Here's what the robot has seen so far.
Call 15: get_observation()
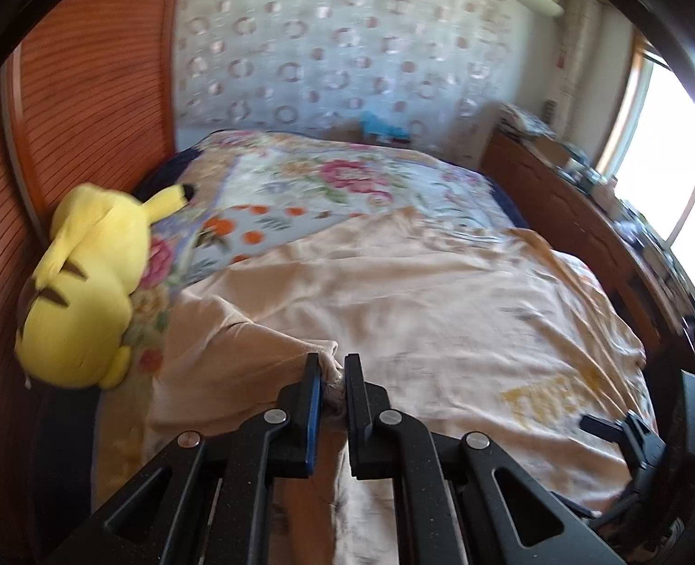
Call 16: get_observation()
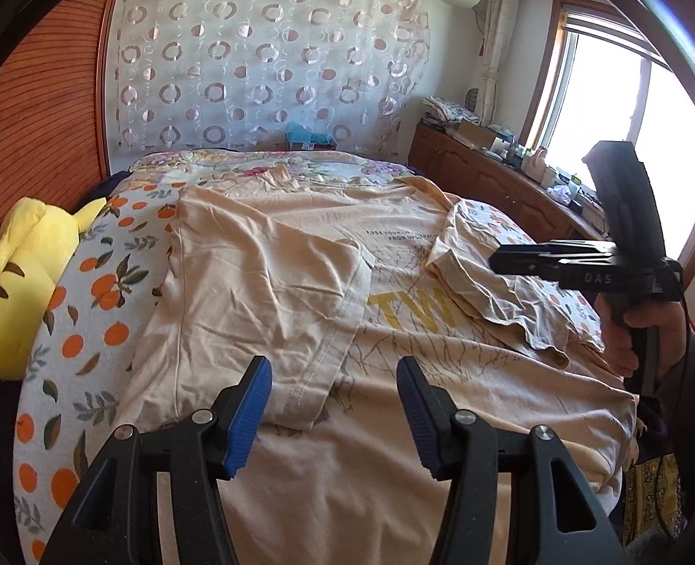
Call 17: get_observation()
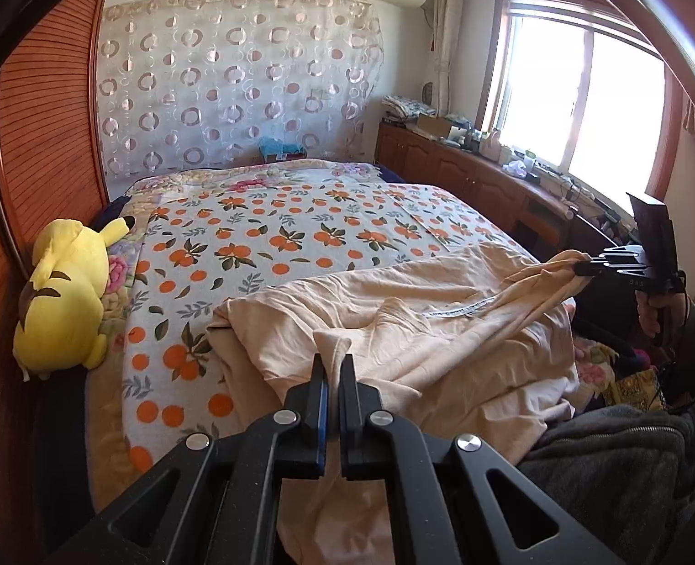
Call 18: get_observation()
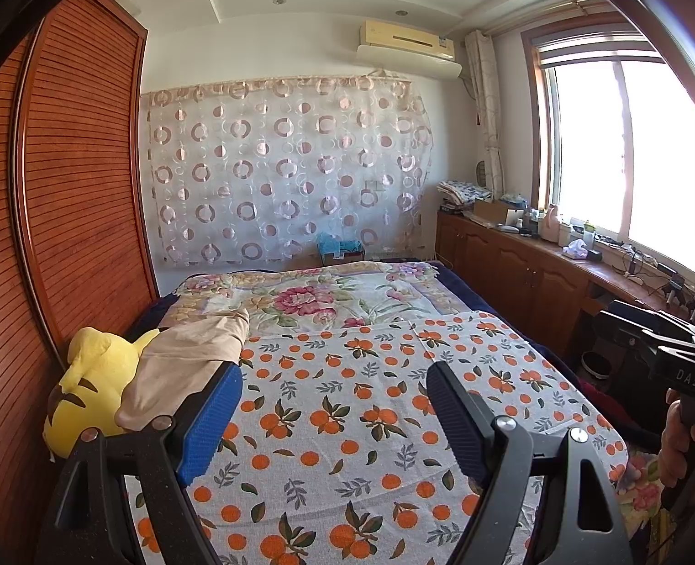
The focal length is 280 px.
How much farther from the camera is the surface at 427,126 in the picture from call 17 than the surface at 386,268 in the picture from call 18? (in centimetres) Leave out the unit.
25.9
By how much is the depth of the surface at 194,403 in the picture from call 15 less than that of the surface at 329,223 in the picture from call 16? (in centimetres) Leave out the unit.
15.8
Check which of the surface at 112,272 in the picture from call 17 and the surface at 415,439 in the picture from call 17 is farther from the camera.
surface at 112,272 in the picture from call 17
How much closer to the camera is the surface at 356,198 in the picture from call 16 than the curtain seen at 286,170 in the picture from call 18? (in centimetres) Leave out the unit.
154.8
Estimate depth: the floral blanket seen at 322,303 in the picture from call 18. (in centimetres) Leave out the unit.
113.6
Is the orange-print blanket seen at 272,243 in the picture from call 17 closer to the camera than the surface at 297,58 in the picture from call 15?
Yes
